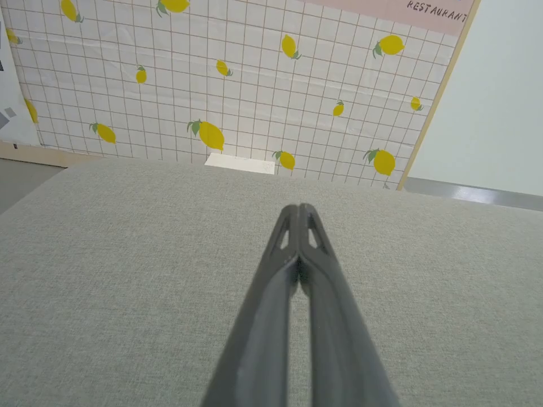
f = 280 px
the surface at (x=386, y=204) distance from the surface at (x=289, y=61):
56.4 centimetres
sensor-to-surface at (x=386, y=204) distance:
39.4 centimetres
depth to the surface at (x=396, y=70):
76.8 centimetres
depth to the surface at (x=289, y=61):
76.7 centimetres
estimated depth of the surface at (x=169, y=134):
91.2 centimetres
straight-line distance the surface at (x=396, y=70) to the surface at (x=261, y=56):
39.5 centimetres
